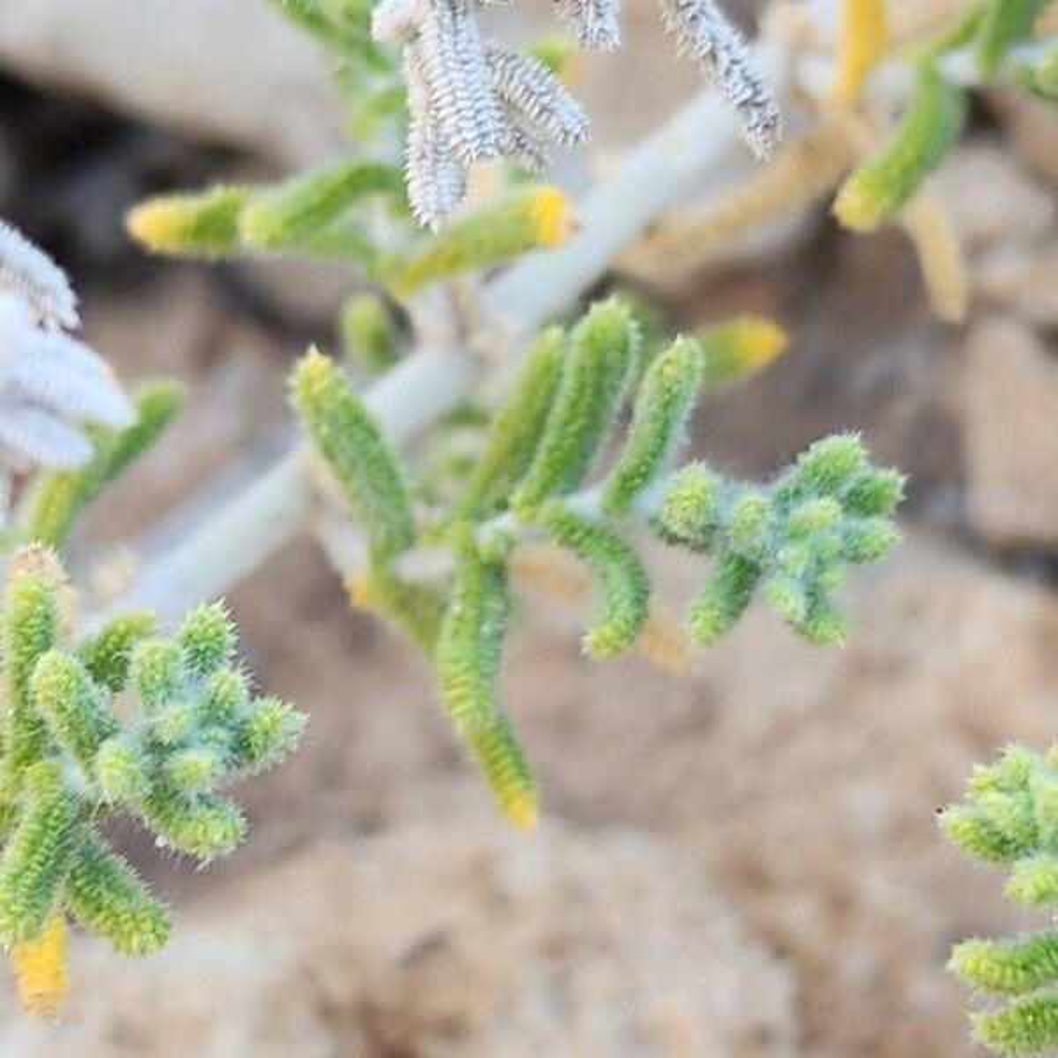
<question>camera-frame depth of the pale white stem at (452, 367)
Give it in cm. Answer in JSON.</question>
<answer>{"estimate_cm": 14.2}</answer>
